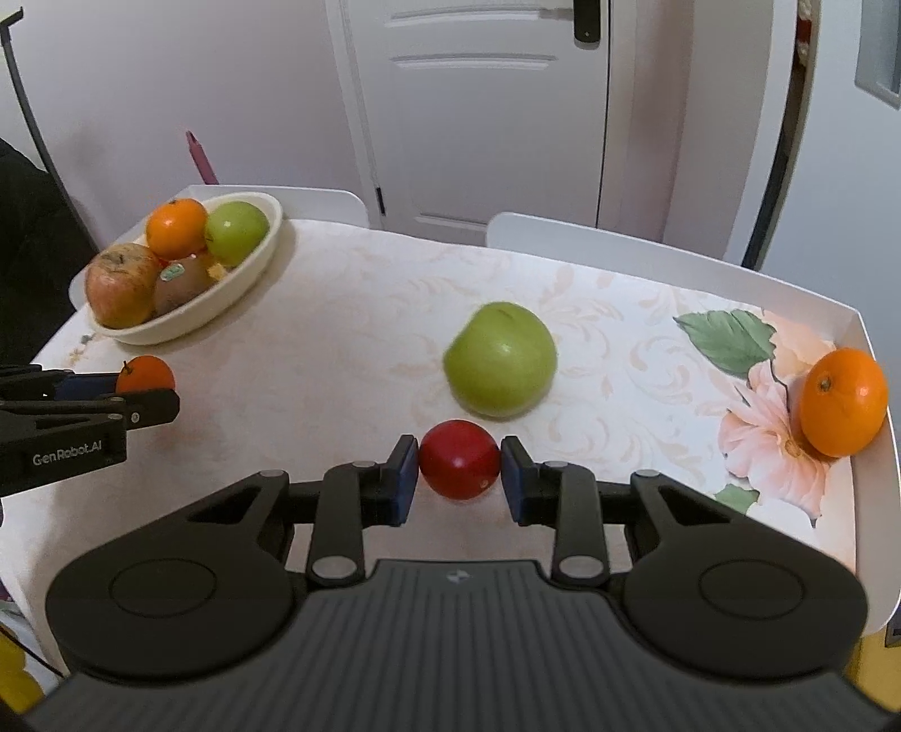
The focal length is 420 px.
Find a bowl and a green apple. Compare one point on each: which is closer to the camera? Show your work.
Bowl: at (198, 311), depth ≈ 24.9 cm
Green apple: at (502, 359), depth ≈ 17.8 cm
Compare the depths: 17.8 < 24.9
Closer to the camera: green apple
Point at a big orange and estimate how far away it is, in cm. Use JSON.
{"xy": [176, 224], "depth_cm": 27.4}
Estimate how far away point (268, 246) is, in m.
0.286
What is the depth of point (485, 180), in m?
1.205
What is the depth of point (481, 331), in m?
0.184
